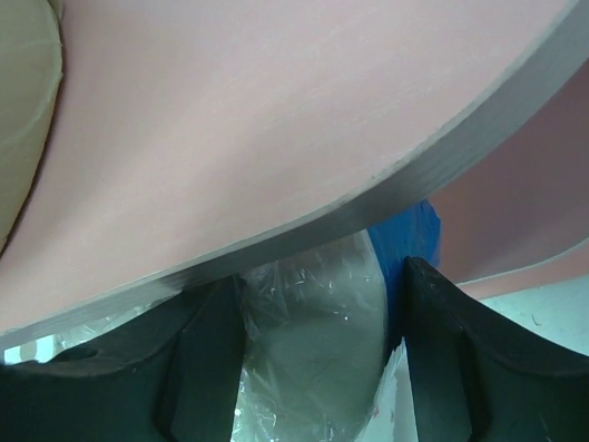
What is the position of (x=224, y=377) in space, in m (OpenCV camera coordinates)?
(-0.015, 0.034, 0.109)

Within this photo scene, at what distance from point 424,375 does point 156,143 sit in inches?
2.98

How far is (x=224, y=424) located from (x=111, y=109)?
75 mm

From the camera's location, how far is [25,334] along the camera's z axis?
122 mm

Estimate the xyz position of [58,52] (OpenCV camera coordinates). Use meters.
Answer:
(-0.057, -0.041, 0.121)

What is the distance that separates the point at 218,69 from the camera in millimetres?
93

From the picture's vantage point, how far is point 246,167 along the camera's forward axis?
0.087m

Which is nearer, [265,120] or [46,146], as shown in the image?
[265,120]

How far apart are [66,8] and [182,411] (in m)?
0.103

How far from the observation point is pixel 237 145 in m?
0.089

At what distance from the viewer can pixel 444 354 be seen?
86 millimetres

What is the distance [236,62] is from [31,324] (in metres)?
0.079

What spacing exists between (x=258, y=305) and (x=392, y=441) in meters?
0.357

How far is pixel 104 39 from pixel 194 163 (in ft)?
0.148

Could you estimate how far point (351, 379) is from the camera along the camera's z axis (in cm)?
11.9

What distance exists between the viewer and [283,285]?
119 millimetres

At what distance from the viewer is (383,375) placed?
0.392 ft

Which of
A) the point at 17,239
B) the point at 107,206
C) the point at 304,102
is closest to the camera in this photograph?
the point at 304,102

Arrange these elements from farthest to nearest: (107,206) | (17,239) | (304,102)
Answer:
1. (17,239)
2. (107,206)
3. (304,102)

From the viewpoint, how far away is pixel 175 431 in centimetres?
7.6

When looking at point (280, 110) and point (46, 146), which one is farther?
point (46, 146)

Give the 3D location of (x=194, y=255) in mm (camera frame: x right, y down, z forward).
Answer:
(-18, 6, 90)

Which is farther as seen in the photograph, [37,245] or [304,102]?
[37,245]
